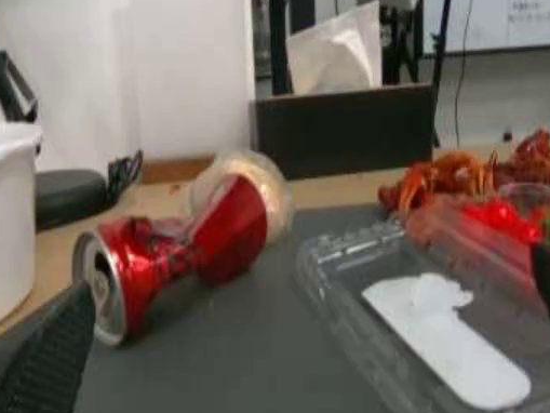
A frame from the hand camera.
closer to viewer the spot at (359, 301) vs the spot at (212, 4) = the spot at (359, 301)
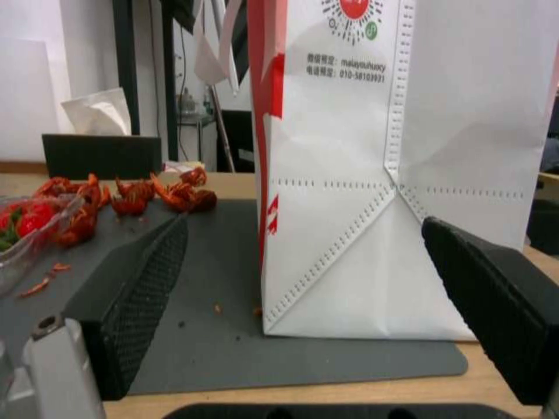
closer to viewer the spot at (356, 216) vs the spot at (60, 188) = the spot at (356, 216)
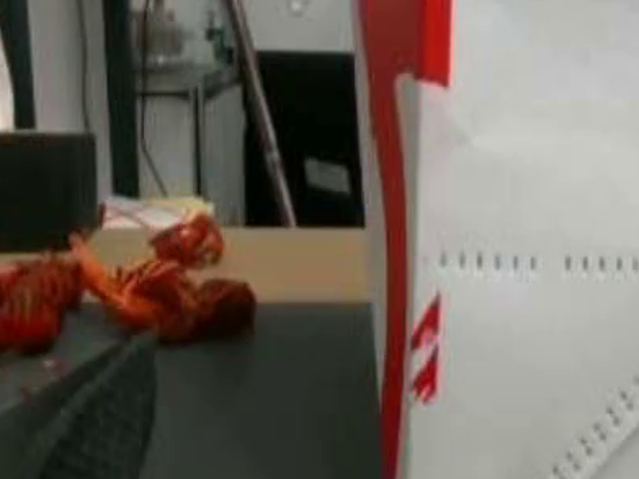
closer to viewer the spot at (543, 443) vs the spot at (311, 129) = the spot at (543, 443)
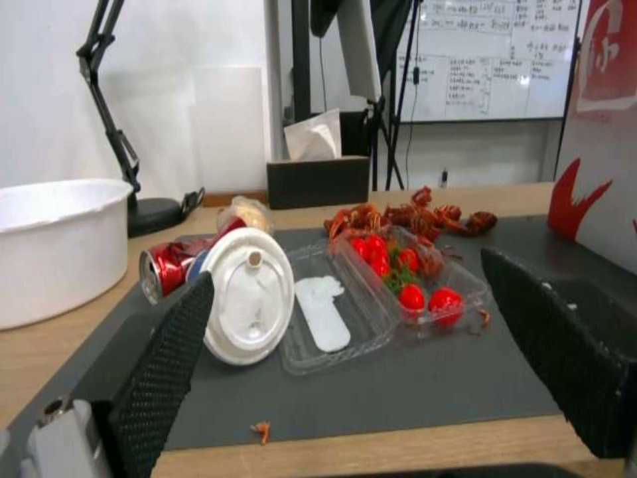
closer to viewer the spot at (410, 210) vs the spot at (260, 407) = the spot at (260, 407)
